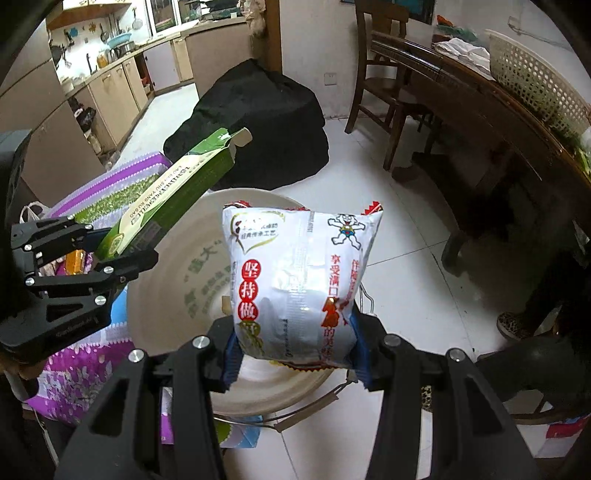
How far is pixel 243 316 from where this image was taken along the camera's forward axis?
80 mm

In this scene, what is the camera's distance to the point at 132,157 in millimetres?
1357

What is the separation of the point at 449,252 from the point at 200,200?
935 mm

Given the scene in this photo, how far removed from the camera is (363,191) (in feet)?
3.455

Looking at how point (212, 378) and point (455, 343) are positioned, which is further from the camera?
point (455, 343)

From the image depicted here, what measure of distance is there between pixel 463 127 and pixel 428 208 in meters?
0.619

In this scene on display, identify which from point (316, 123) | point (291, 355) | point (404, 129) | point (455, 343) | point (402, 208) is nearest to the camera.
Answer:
point (291, 355)

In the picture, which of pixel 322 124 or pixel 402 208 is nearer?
pixel 402 208

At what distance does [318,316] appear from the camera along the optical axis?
0.078 metres

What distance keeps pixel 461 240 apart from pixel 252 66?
148.9cm

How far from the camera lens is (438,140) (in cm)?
108.5

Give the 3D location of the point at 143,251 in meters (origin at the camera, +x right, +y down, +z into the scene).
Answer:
(-0.112, 0.006, 0.138)

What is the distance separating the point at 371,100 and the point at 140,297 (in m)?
1.718

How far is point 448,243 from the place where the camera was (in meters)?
0.806

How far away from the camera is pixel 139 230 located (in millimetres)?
131

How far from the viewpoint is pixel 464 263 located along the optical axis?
829 millimetres

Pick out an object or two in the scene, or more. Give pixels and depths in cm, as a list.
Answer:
- white snack bag (296, 281): 8.0 cm

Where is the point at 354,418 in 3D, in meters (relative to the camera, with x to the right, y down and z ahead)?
(0.186, 0.570, 0.554)
